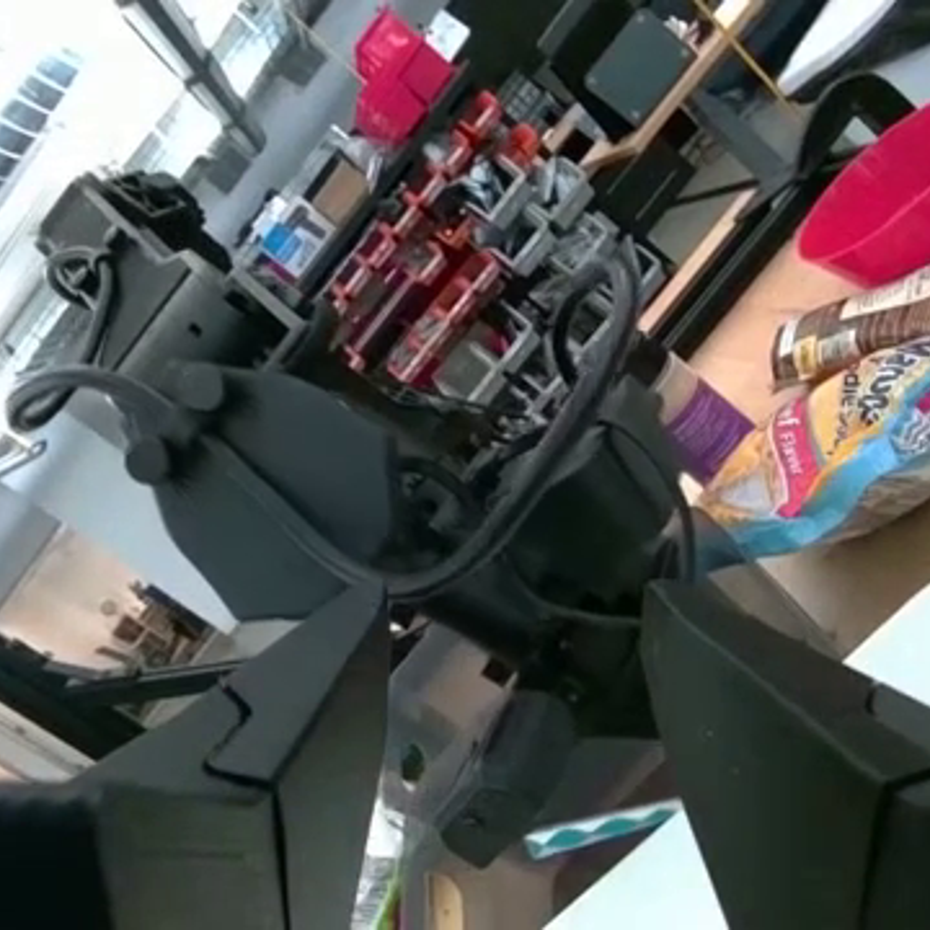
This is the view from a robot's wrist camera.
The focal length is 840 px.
What is the fingertip distance to the snack bag at <861, 448>? Use cm. Tell me briefly.
Answer:
Something like 24.1 cm.
